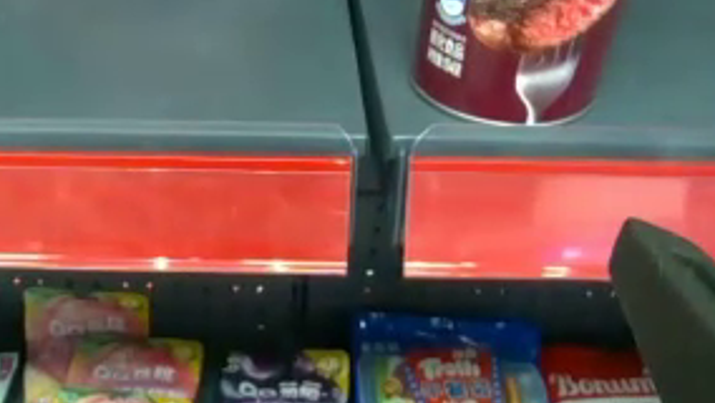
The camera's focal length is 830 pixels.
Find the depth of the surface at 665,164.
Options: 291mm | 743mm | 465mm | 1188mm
291mm

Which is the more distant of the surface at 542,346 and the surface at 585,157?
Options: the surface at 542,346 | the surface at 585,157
the surface at 542,346

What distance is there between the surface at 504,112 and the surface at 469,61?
21mm

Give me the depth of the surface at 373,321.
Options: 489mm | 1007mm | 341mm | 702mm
702mm

